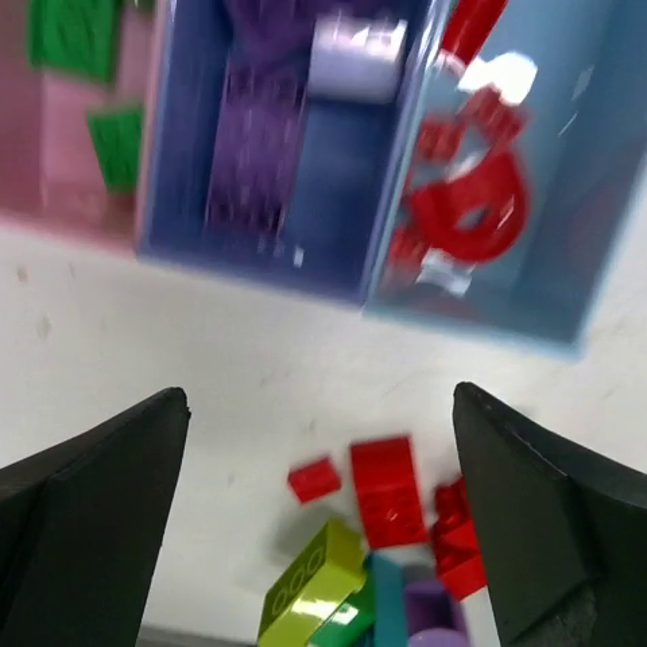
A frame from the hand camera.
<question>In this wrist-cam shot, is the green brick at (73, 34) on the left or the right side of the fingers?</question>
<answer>left</answer>
